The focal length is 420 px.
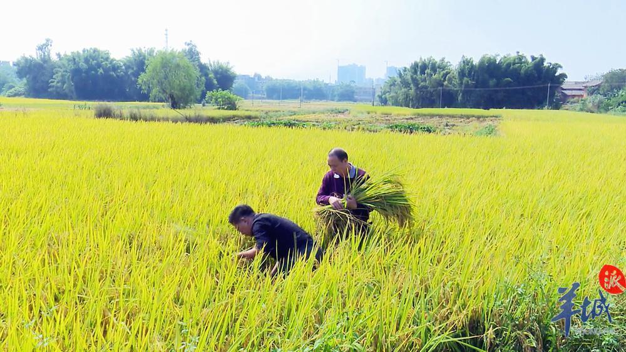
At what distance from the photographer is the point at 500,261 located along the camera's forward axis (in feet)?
6.70

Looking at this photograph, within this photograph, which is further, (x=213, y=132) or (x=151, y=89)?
(x=151, y=89)

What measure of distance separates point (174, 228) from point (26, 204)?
1.26 meters

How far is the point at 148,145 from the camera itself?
651cm

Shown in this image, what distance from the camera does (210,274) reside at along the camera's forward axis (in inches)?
75.8

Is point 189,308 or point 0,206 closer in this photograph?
point 189,308

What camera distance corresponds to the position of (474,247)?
7.09 feet

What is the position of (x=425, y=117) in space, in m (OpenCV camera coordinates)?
(7.14, -3.72, 26.59)

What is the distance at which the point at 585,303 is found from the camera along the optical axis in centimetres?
164

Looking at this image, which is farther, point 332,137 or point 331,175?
point 332,137

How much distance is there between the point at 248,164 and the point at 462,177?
97.8 inches

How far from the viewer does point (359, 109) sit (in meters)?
33.1

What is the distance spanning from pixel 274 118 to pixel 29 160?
16924 mm

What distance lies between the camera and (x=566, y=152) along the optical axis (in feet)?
23.6

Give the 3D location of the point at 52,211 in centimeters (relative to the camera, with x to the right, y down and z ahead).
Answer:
(-175, 24, 283)

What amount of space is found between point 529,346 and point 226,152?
16.2 feet

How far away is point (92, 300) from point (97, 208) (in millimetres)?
1489

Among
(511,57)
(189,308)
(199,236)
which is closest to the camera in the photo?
(189,308)

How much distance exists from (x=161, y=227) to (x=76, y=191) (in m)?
1.23

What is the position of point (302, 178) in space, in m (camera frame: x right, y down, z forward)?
(-0.11, 0.03, 4.31)

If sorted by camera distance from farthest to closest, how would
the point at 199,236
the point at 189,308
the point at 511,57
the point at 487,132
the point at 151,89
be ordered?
the point at 511,57 > the point at 151,89 > the point at 487,132 > the point at 199,236 > the point at 189,308

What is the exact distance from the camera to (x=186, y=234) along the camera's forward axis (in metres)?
2.57

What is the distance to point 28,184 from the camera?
3520 mm
